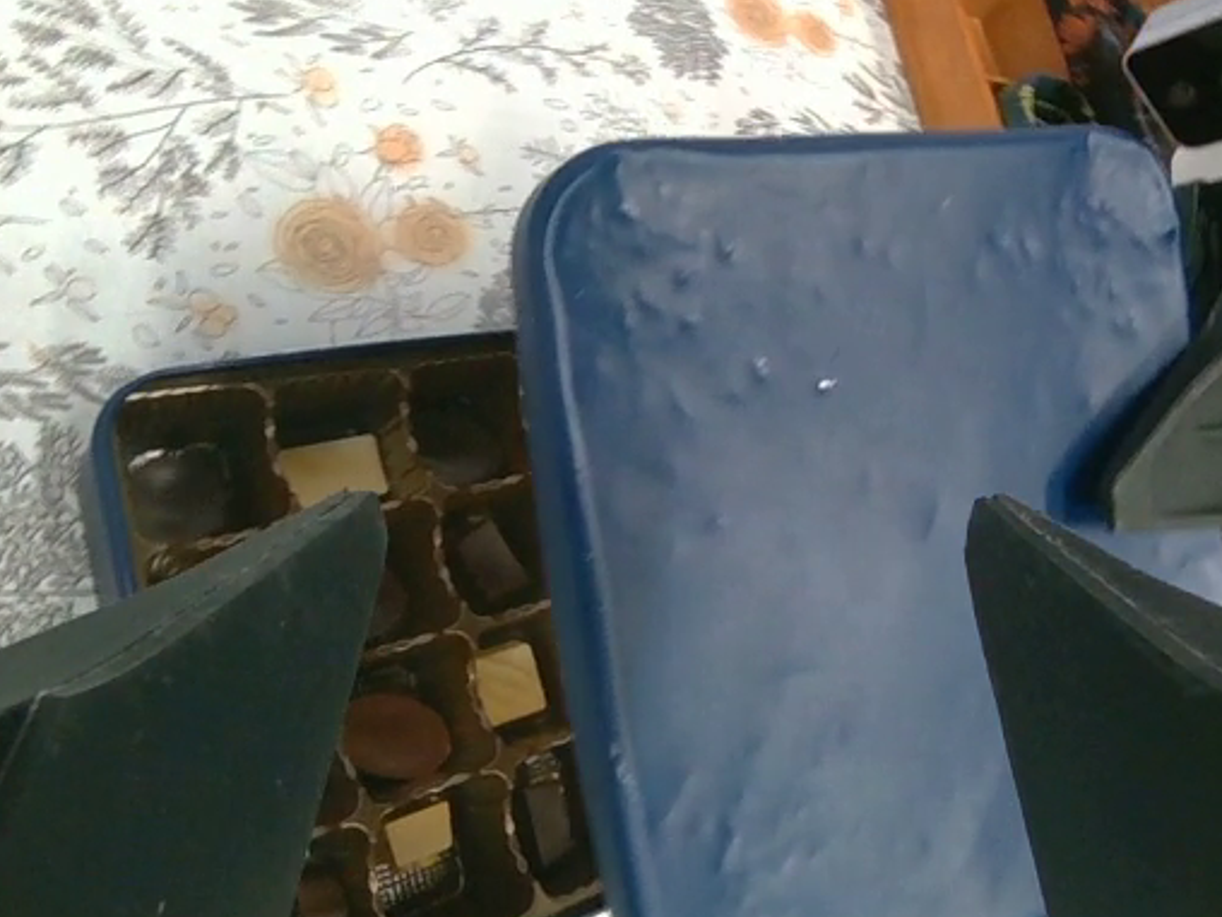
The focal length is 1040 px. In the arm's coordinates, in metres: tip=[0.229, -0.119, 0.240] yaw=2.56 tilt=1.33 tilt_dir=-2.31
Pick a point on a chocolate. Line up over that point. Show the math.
Chocolate: at (398, 737)
Where the gripper would land: (305, 692)
Gap right in the picture ≈ 0.024 m
Gap up in the picture ≈ -0.014 m
Picture right, in the arm's axes = (cos(yaw), sin(yaw)) = (cos(2.56), sin(2.56)) = (-0.836, 0.549)
Picture up, in the arm's axes = (-sin(yaw), cos(yaw)) = (-0.549, -0.836)
Move = gap right × picture right + gap up × picture up = 0.024 × (-0.836, 0.549) + (-0.014) × (-0.549, -0.836) = (-0.012, 0.025) m
Goal = tip + move = (0.229, -0.119) + (-0.012, 0.025) = (0.217, -0.094) m
Length of the move = √((-0.012)² + 0.025²) = 0.028 m
Lined up before moving (within 0.02 m)? 0.028 ≥ 0.02, so no
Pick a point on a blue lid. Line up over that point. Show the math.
Blue lid: at (845, 326)
Where the gripper would land: (305, 692)
Gap right in the picture ≈ 0.056 m
Gap up in the picture ≈ 0.057 m
Picture right, in the arm's axes = (cos(yaw), sin(yaw)) = (cos(2.56), sin(2.56)) = (-0.836, 0.549)
Picture up, in the arm's axes = (-sin(yaw), cos(yaw)) = (-0.549, -0.836)
Move = gap right × picture right + gap up × picture up = 0.056 × (-0.836, 0.549) + 0.057 × (-0.549, -0.836) = (-0.078, -0.017) m
Goal = tip + move = (0.229, -0.119) + (-0.078, -0.017) = (0.151, -0.136) m
Length of the move = √((-0.078)² + (-0.017)²) = 0.080 m
Lined up before moving (within 0.02 m)? 0.080 ≥ 0.02, so no
